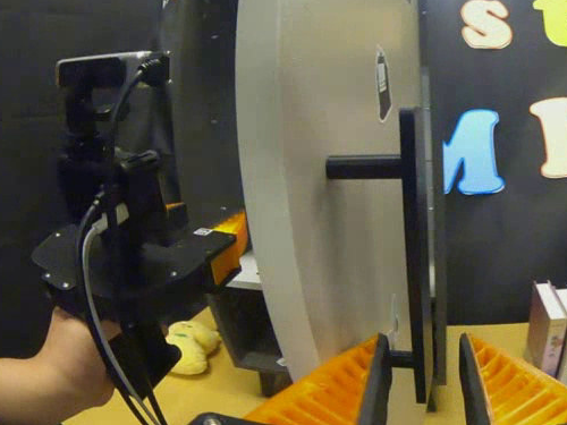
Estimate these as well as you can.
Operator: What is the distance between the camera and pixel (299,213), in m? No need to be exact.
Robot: Around 0.12 m.
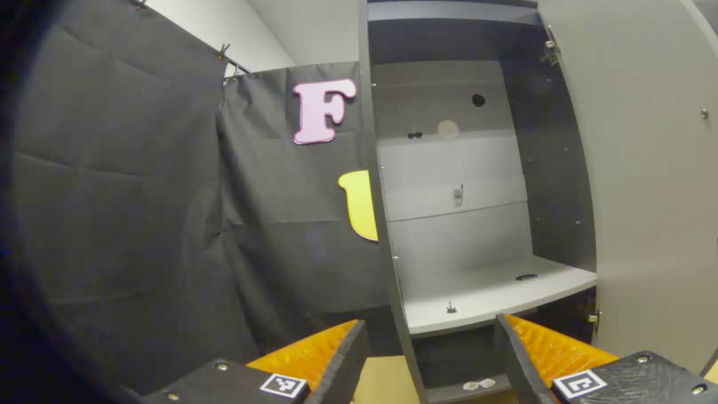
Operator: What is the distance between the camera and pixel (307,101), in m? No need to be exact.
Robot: Around 0.66 m.
